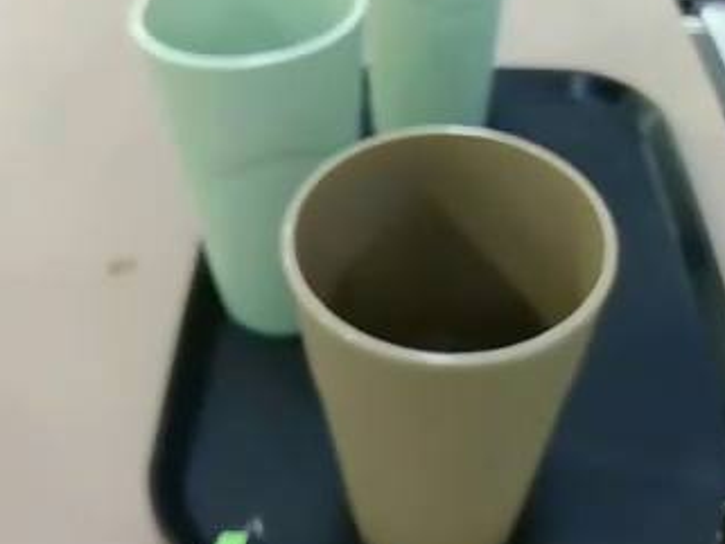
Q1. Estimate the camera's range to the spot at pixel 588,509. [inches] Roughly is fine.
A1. 12

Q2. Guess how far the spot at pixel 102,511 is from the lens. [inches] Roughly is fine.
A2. 12

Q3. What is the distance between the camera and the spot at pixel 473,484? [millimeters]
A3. 233

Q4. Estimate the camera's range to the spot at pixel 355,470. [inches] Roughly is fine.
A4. 10

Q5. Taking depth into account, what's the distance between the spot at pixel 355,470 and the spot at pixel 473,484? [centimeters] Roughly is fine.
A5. 4

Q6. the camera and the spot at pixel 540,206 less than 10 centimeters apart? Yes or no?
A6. no

